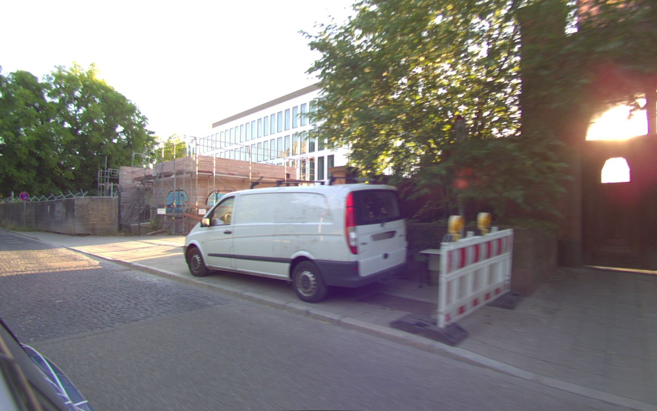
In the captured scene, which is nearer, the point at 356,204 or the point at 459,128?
the point at 356,204

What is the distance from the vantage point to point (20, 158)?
32.3 metres

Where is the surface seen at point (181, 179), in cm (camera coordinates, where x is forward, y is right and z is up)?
(2178, -903, 152)

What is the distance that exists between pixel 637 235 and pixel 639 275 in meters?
0.90

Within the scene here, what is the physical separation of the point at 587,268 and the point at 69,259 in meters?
14.9

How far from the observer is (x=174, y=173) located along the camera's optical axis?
20343mm

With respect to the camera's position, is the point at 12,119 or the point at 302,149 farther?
the point at 302,149

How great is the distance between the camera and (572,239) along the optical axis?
774 centimetres

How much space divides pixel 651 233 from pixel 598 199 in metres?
1.11

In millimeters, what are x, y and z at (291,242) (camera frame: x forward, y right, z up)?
(5540, -514, -602)

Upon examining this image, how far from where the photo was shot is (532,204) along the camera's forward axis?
18.1 feet

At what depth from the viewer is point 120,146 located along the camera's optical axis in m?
38.6

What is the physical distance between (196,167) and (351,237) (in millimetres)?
17160

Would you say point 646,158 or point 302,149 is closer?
point 646,158

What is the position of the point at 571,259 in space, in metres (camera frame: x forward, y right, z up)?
(7.63, 5.54, -1.20)

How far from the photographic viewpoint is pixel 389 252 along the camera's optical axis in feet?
18.2

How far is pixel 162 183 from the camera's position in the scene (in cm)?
2388

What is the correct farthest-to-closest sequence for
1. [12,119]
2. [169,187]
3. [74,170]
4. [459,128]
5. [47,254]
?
[74,170], [12,119], [169,187], [47,254], [459,128]

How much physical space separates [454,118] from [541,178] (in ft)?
5.15

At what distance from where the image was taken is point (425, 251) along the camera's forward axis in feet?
20.4

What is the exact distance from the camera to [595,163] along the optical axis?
775cm

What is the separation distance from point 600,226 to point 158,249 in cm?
1371

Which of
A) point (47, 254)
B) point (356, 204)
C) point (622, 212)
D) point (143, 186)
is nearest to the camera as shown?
point (356, 204)
